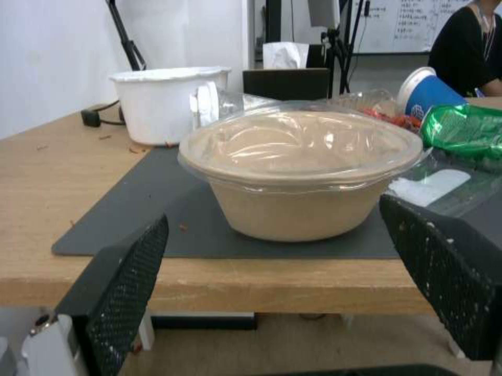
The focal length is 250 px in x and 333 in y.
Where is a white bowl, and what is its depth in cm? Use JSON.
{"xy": [304, 152], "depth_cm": 26.8}
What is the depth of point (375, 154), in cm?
23.3
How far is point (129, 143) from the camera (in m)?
0.48
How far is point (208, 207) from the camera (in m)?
0.28
